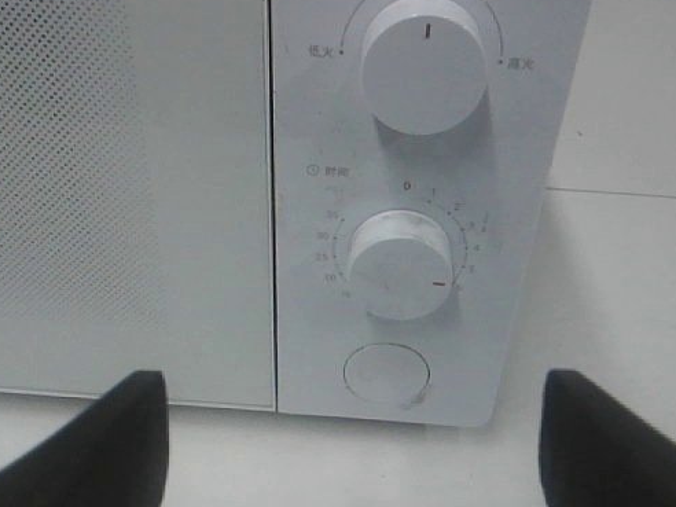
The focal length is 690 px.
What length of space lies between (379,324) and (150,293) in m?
0.092

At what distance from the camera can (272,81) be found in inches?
8.64

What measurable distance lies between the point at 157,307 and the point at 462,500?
152 mm

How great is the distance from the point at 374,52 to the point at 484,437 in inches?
7.94

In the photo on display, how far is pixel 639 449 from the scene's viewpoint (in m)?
0.090

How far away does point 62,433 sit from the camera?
9.2 centimetres

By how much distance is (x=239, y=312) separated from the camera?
27.5cm

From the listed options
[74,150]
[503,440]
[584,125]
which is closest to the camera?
[74,150]

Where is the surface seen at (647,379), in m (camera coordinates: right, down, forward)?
(0.162, 0.066, 0.359)

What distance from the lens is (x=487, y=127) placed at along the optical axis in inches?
8.70

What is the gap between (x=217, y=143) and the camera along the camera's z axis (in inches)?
9.19

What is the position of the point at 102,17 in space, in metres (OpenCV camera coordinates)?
(-0.072, -0.072, 0.212)

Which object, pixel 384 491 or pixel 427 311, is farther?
pixel 384 491

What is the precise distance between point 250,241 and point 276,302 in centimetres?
3.1

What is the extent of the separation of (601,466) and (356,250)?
0.147 metres

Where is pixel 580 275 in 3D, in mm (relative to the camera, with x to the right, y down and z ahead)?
(153, 14, 431)

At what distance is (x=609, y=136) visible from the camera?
598 mm

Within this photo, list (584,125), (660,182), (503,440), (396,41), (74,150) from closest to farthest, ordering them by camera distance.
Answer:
(396,41), (74,150), (503,440), (660,182), (584,125)

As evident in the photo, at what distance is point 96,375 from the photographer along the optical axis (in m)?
0.303

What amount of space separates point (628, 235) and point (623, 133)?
0.557 ft

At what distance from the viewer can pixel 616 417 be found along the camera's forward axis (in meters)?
0.099

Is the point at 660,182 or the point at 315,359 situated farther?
the point at 660,182

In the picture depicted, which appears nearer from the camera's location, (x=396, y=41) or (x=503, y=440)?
(x=396, y=41)
